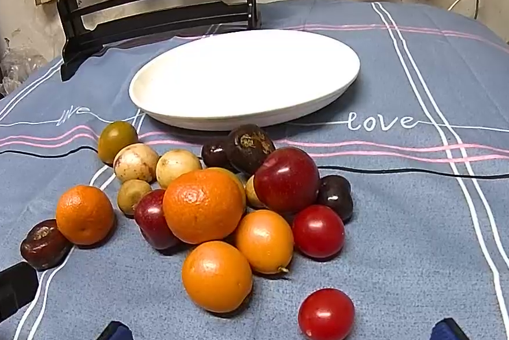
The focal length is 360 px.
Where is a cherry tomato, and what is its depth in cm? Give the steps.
Pixel: (326, 316)
Opposite edges: (306, 338), (347, 296)
Size in the image = sqrt((347 - 306)^2 + (338 - 296)^2) = 59 px
Physical size ≈ 3.0 cm
Distance from the camera = focal length * physical size / size in the image = 360 * 3.0 / 59 = 18.3 cm
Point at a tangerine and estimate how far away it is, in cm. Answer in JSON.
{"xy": [217, 277], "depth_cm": 18.0}
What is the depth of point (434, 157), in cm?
27.6
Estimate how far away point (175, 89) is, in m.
0.39
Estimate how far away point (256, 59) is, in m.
0.43
